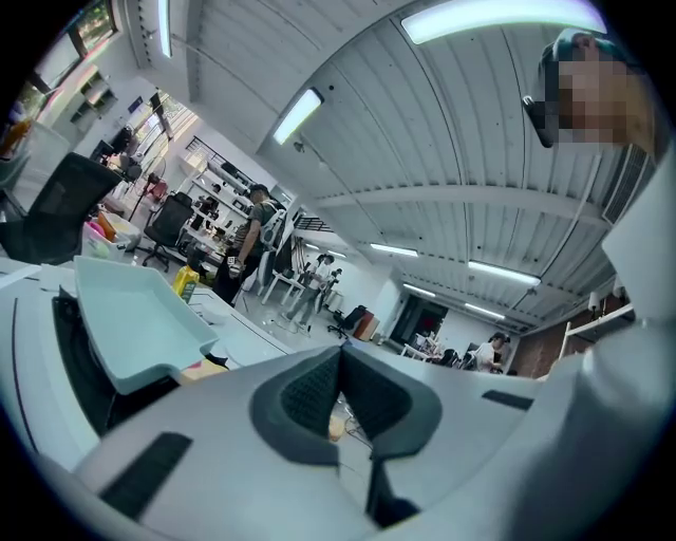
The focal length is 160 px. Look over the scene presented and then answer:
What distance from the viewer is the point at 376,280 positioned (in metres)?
4.662

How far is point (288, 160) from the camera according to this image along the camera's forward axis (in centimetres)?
283.9

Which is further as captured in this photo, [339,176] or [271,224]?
[339,176]

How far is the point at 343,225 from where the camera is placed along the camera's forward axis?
457.6 centimetres

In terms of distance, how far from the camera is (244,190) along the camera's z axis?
2659 millimetres

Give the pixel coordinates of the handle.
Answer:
(201,370)

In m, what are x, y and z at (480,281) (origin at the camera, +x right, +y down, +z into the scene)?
(3.339, 0.292, 3.046)

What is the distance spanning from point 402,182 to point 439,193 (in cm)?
59.2

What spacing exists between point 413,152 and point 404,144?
0.154 meters

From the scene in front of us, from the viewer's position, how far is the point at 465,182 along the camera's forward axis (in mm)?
1470

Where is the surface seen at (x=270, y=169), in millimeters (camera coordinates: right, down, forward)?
(-1515, -2235, 3077)

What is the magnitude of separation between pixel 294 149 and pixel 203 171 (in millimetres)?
1820

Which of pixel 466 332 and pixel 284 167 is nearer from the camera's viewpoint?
pixel 284 167

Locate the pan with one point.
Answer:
(133, 317)

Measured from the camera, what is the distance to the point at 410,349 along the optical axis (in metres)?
3.021

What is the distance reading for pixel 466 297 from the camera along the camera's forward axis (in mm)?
3798

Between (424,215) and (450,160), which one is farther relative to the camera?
(424,215)

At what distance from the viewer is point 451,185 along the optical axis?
1624mm

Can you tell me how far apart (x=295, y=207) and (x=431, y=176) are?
115.05 inches
